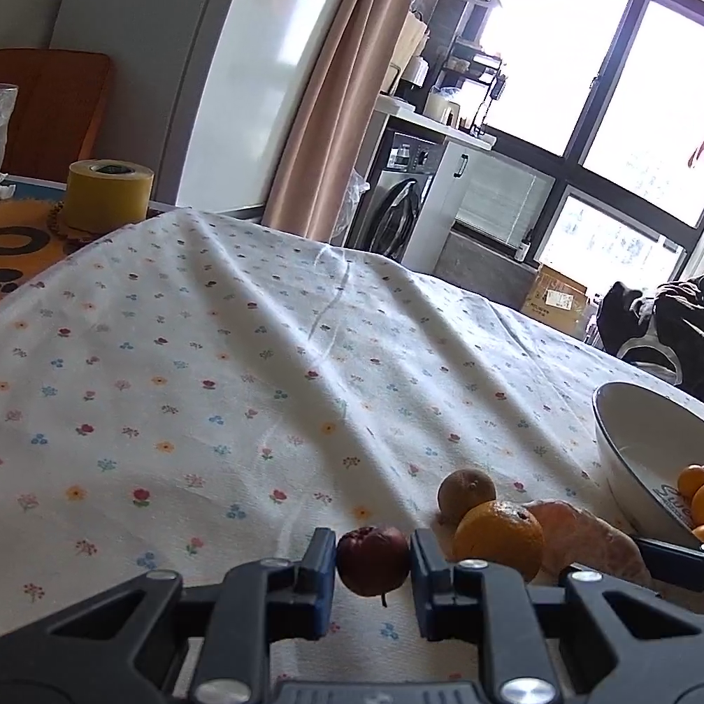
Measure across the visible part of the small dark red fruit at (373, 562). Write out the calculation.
Actual size ≈ 2.0 cm
Edge pixels: (373, 527), (373, 597)
Size in the image = 597 - 527 = 70 px
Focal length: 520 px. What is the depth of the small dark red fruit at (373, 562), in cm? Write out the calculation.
Distance from the camera = focal length × actual size / size in the image = 520 × 2.0 / 70 = 14.9 cm
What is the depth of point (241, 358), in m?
0.29
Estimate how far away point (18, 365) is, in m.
0.21
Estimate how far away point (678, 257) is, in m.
2.41
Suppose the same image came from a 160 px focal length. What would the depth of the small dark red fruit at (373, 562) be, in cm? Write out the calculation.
Distance from the camera = focal length × actual size / size in the image = 160 × 2.0 / 70 = 4.6 cm
